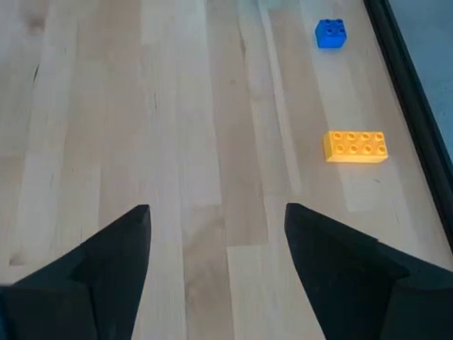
end effector lateral offset to the blue block at (330, 32)	right 7.2 inches
distance, fingertips to the yellow-orange block at (352, 146)	12.0 inches
Cam view up-or-down from the tool axis for the blue block at (330, 32)	up
